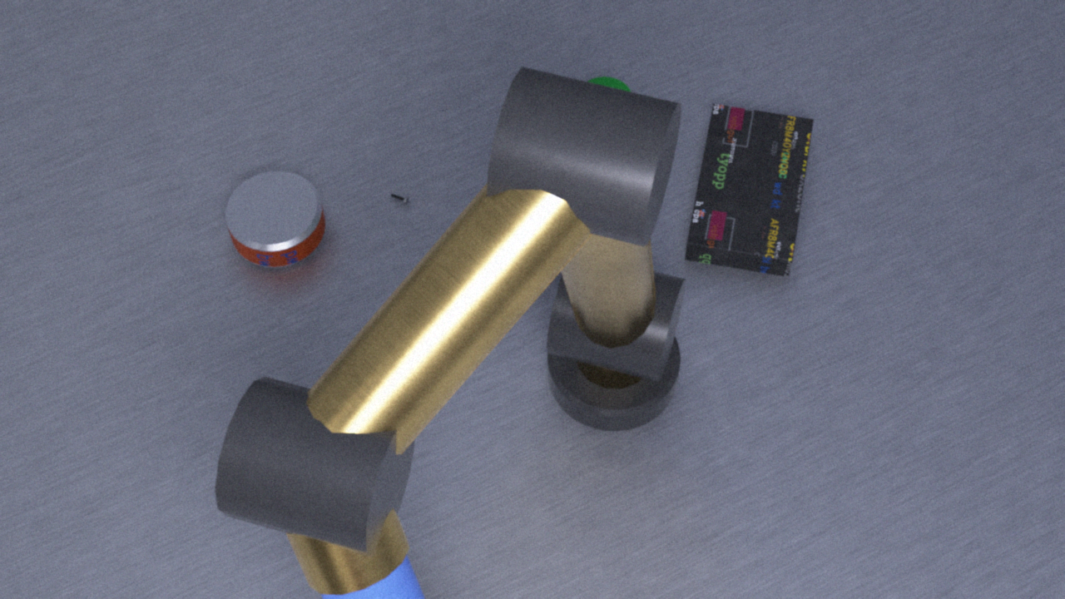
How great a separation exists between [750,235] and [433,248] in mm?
550

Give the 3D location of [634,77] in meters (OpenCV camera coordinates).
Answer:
(0.097, -0.211, 1.566)

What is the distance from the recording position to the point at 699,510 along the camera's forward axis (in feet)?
4.386

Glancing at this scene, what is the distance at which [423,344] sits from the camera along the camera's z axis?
927 mm

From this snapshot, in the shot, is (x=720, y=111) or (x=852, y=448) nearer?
(x=852, y=448)

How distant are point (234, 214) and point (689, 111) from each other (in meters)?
0.432

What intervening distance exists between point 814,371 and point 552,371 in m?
0.226

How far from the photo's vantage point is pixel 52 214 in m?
1.492

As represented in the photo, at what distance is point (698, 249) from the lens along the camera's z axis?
4.725 ft

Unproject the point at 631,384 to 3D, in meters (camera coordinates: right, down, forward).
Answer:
(0.081, 0.070, 1.355)

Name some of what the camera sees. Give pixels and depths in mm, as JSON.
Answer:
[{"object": "box", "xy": [750, 190], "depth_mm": 1463}]

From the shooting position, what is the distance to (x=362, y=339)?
0.944m

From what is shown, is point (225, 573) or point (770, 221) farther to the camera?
point (770, 221)

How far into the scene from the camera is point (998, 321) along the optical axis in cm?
142.5

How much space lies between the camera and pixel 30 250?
1472 mm

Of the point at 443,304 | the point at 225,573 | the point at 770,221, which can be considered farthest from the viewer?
the point at 770,221

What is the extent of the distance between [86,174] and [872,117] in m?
0.730

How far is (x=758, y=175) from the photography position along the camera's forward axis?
1.472m
